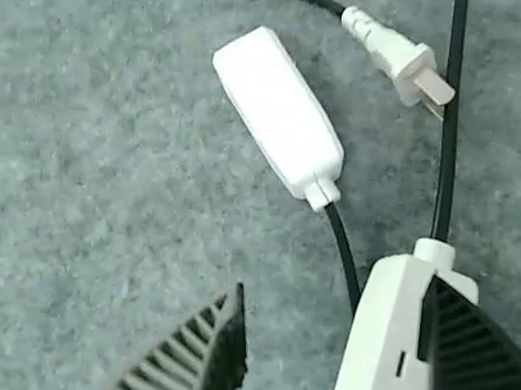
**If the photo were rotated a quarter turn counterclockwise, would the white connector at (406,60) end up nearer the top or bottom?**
top

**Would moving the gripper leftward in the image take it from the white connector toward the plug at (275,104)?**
yes

